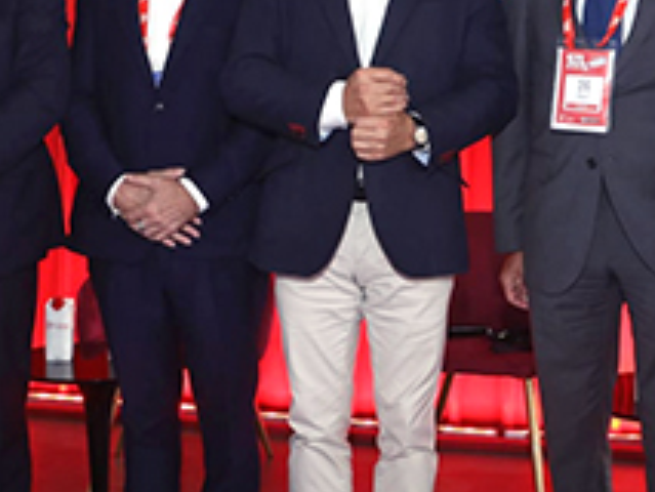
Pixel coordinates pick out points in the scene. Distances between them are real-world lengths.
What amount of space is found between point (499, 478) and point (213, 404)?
1.78 m

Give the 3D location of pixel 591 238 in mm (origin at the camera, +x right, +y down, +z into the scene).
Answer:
(518, -15, 2352)

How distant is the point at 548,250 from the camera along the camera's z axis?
7.83 feet

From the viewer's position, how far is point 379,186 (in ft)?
7.80

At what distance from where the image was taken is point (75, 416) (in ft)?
16.3

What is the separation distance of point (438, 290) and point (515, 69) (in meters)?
0.49

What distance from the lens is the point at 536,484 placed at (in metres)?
3.67

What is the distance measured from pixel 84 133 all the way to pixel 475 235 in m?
1.91

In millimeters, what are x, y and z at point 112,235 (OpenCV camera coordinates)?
(-451, -25, 2614)

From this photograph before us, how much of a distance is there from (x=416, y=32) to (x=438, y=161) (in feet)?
0.86

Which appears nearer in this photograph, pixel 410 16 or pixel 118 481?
pixel 410 16

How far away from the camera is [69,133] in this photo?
270 centimetres

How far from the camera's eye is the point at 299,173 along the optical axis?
245 cm

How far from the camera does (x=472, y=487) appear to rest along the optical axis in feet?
13.2

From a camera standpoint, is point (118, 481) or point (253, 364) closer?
point (253, 364)

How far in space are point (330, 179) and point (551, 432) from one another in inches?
27.3

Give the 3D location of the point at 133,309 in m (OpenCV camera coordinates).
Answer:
(-0.41, 0.13, 2.64)

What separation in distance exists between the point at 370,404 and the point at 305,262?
2.41 metres

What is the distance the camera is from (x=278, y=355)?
15.8 ft

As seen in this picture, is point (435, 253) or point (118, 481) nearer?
point (435, 253)

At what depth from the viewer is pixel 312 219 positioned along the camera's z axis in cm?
242
